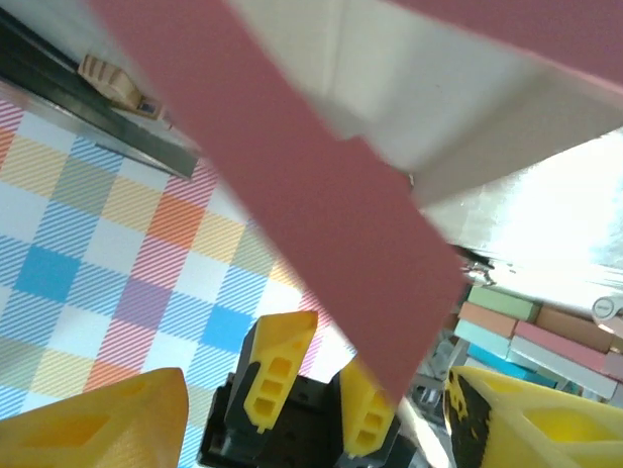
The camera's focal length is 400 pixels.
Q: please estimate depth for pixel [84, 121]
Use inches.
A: 14.2 inches
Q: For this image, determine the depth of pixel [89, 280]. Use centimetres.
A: 74.2 centimetres
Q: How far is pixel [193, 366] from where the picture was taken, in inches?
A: 32.0 inches
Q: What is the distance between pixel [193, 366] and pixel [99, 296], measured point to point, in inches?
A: 9.1 inches
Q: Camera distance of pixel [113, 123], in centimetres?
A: 39.3 centimetres
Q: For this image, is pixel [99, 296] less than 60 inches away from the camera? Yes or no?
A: Yes
